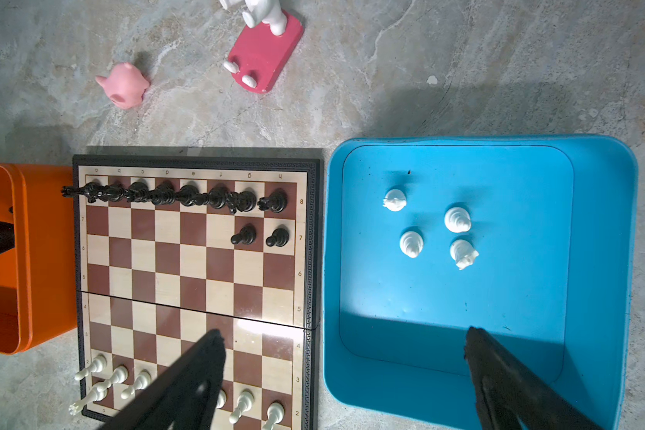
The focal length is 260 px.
Input: If the picture were rotated 270 degrees clockwise, would the black pawn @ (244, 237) appear below or above the pink figurine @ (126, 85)? Answer in JSON.
Output: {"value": "above"}
Input: Which way, left or right, is the wrong direction to pan the camera to centre the blue tray @ (545, 192)? Answer in JSON.
Output: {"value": "left"}
Input: If the camera panned left, would the blue tray @ (545, 192)'s distance from the centre of the view grow? Answer in JSON.
Output: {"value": "yes"}
Input: If a finger tracing straight across the picture must touch the black pawn before the pink figurine, does it start from the left or right? Answer in JSON.
Output: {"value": "right"}
Input: Suppose the planner mirrors the frame horizontally. Which side, right or left, holds the board @ (167, 282)? Answer in JSON.
Output: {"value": "right"}
Input: Relative to the board @ (167, 282), is steering to the left a move away from or toward it? Answer in JSON.
Output: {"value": "toward"}
